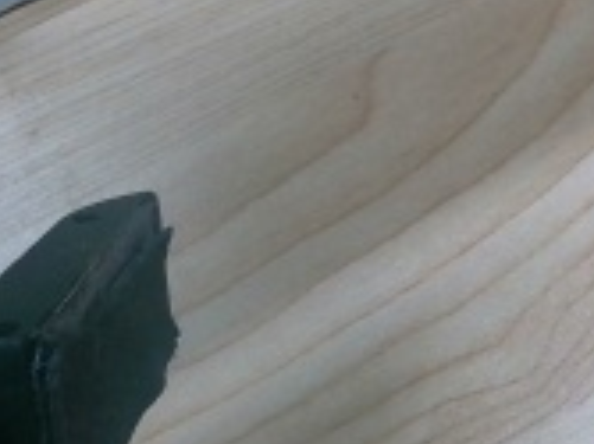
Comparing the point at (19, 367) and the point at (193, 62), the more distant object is the point at (193, 62).
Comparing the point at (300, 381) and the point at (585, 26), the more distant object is the point at (585, 26).
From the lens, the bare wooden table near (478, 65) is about 170 mm away.
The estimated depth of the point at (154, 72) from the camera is 169 mm.
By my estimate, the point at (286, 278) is 156 mm from the camera.
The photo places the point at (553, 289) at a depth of 155 mm.
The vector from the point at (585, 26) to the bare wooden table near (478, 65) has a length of 28 mm.
